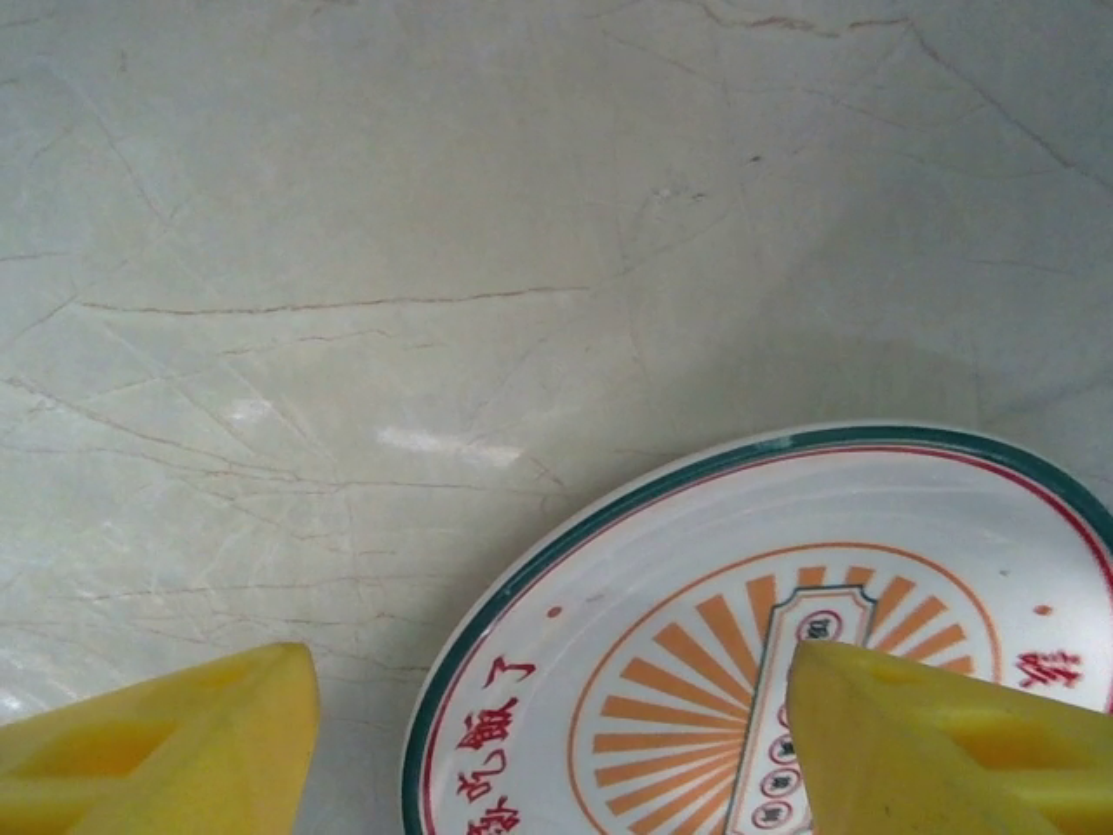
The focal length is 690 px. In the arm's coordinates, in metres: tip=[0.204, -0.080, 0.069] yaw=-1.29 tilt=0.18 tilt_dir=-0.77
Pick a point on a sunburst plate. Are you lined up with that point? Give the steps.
Sunburst plate: at (766, 696)
Going straight down, the gripper lands at: (510, 496)
Gap right in the picture ≈ 0.063 m
Gap up in the picture ≈ -0.060 m
Picture right, in the arm's axes = (cos(yaw), sin(yaw)) = (cos(-1.29), sin(-1.29)) = (0.277, -0.961)
Picture up, in the arm's axes = (-sin(yaw), cos(yaw)) = (0.961, 0.277)
Move = gap right × picture right + gap up × picture up = 0.063 × (0.277, -0.961) + (-0.060) × (0.961, 0.277) = (-0.040, -0.077) m
Target = tip + move = (0.204, -0.080) + (-0.040, -0.077) = (0.164, -0.157) m
Length of the move = √((-0.040)² + (-0.077)²) = 0.087 m
Lined up (within 0.02 m)? 0.087 ≥ 0.02, so no
